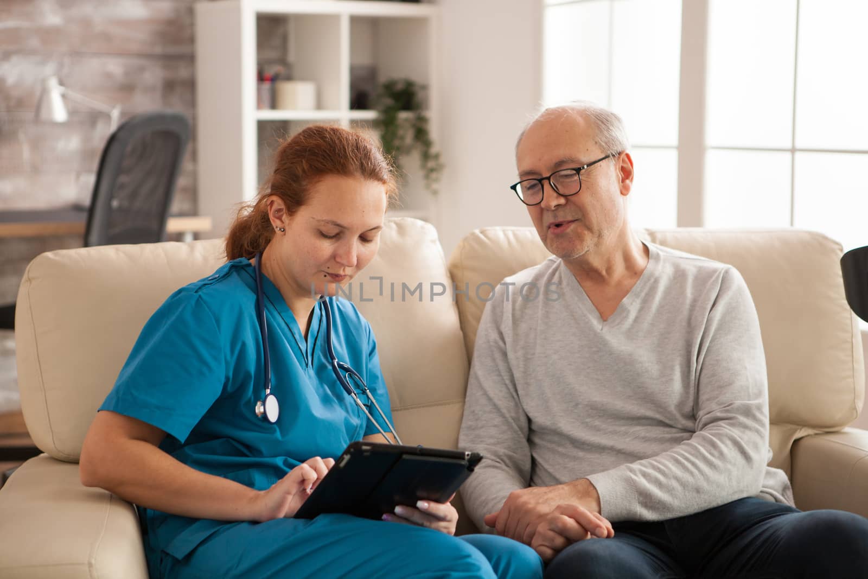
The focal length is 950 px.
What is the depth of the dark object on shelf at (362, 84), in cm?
440.6
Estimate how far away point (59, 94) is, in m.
3.656
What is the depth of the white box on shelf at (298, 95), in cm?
400.4
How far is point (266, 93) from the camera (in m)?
3.955
